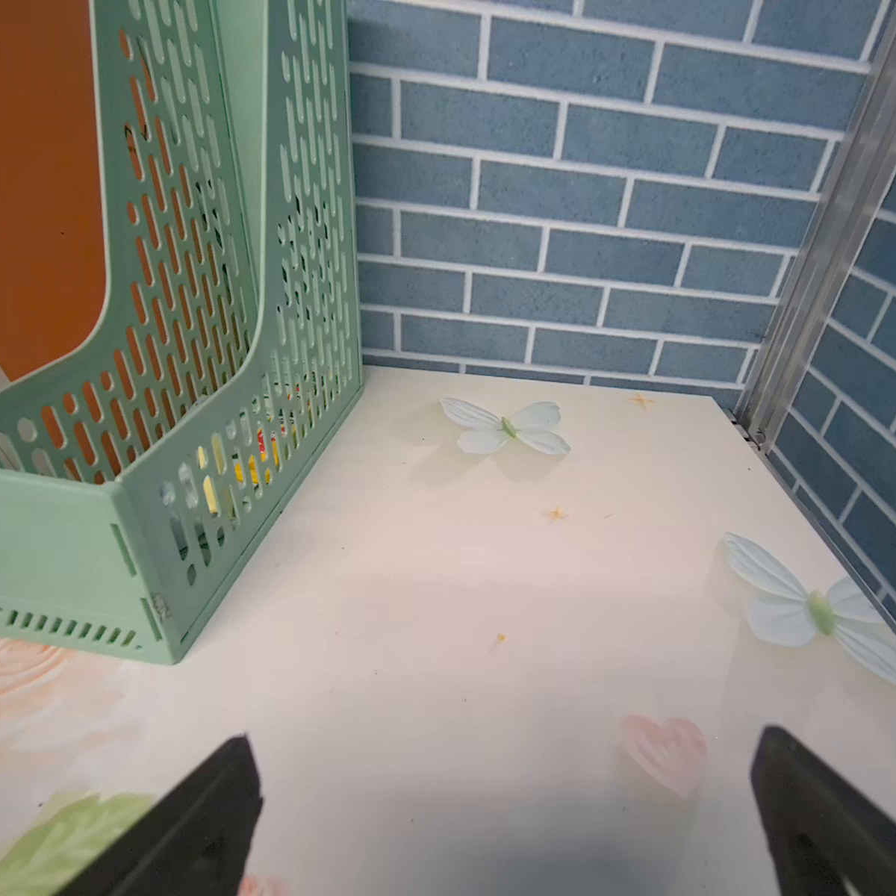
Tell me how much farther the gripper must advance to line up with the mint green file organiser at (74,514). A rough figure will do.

0.09 meters

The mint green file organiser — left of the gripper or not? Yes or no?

Yes

